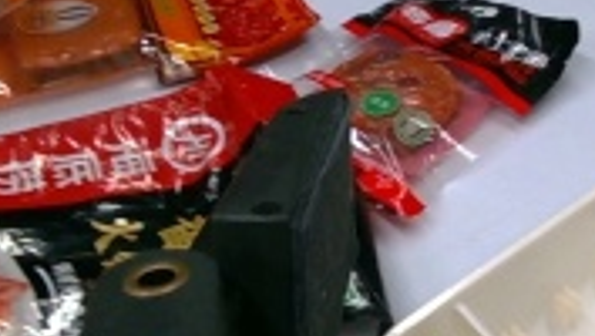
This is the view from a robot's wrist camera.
Q1. distance camera the surface at 253,42
I need it in m.
A1. 0.389 metres

Q2. How far from the camera would you say the surface at 358,31 is? I need it in m.
A2. 0.385 metres

Q3. How far from the camera would you say the surface at 102,11 is? I need it in m.
A3. 0.408 metres

Q4. Does the surface at 156,58 lie beyond 0.8 metres of the camera? (Y/N)
A4. N

